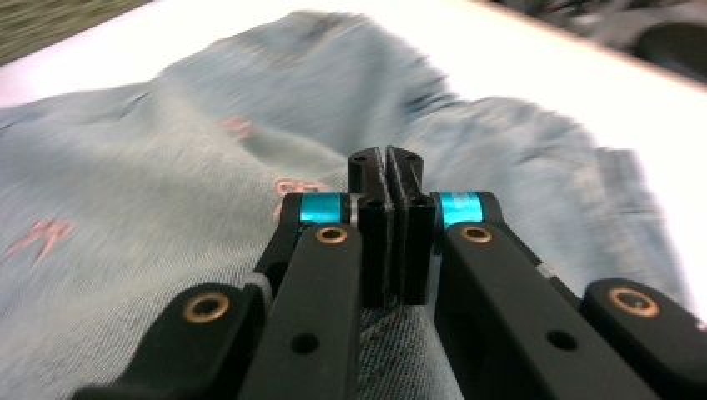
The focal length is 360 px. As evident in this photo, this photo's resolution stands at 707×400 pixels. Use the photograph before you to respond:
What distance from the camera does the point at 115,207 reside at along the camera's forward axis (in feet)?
0.50

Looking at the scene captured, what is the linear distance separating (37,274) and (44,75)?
19.2 cm

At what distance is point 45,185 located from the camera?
6.36 inches

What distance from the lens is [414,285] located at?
0.10 m

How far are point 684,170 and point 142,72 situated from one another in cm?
36.8

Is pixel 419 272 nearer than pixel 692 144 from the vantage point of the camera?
Yes

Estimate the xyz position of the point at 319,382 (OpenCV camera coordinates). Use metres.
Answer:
(-0.004, 0.022, 0.044)

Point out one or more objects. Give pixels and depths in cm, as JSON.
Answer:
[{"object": "denim", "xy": [125, 167], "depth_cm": 16.0}]

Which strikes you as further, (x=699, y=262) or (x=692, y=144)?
(x=692, y=144)

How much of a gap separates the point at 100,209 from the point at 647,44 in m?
1.01

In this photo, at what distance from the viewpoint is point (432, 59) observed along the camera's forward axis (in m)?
0.28

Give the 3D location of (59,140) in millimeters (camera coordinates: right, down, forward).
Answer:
(-140, -28, 172)

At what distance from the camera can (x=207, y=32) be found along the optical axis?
0.29m

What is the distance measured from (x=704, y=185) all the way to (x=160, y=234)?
0.990 ft

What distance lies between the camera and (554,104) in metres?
0.26

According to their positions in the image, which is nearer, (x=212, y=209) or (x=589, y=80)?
(x=212, y=209)

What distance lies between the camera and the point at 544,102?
258mm

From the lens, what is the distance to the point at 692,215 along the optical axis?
20.8 cm
